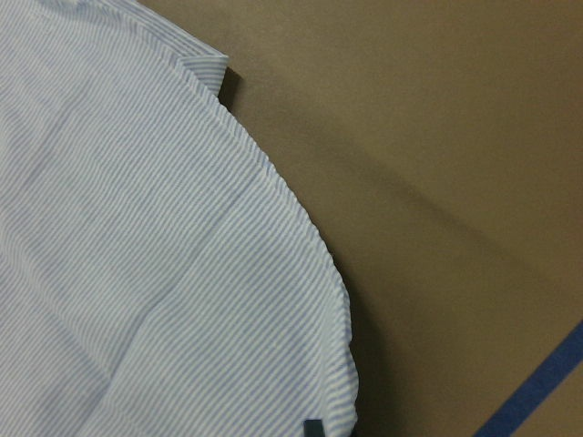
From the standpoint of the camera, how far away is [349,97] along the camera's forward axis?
199mm

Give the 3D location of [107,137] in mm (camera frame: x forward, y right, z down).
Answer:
(217, -95, -41)

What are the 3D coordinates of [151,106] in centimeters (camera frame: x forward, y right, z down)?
(21.3, -7.1, -5.6)

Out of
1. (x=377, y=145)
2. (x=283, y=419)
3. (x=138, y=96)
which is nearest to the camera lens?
(x=283, y=419)

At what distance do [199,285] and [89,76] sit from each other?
12.6cm

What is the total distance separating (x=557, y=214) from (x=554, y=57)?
6.8 cm

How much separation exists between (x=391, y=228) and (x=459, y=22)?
0.323 ft

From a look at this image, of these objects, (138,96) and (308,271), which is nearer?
(308,271)

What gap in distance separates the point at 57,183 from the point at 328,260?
0.148 metres

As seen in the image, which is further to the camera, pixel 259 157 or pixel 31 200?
pixel 31 200

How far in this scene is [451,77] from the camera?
18.9 cm

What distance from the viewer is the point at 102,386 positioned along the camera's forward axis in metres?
0.204

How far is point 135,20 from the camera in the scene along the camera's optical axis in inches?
8.64

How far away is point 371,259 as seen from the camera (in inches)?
7.50

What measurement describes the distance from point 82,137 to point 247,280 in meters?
0.117

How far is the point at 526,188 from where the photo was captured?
179 millimetres

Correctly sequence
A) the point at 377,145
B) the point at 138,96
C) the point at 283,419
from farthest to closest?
the point at 138,96, the point at 377,145, the point at 283,419

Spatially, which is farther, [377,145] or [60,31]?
[60,31]

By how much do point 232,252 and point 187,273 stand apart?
0.025 metres

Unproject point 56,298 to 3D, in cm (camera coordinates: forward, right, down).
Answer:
(21.5, -12.1, 4.1)

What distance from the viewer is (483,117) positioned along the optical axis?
0.185 m

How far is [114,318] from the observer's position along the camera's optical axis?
0.672 ft

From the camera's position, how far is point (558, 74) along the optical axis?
0.590ft
